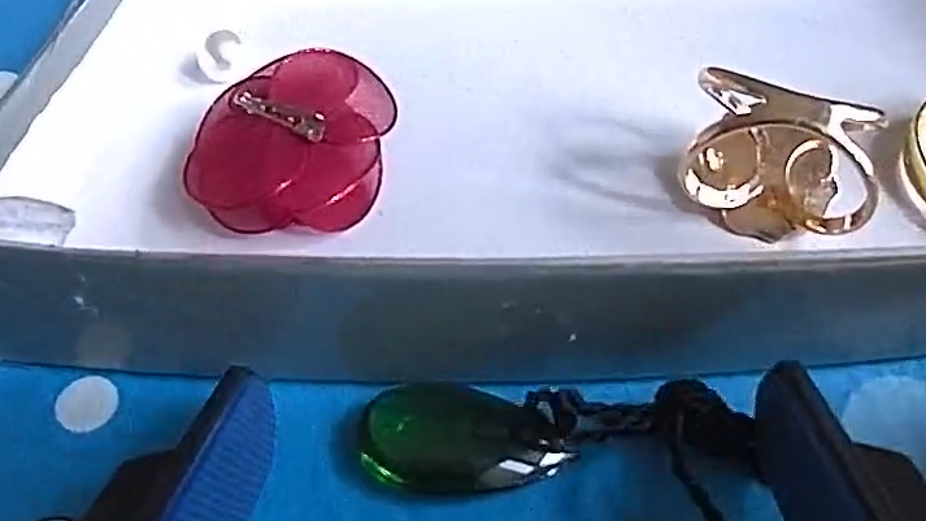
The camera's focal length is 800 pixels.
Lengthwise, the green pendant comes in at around 3.1 cm.
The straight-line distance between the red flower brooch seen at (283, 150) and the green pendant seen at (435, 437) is 6.2 cm.
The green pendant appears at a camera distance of 12.0 cm.
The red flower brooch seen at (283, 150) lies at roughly 14.7 cm from the camera.
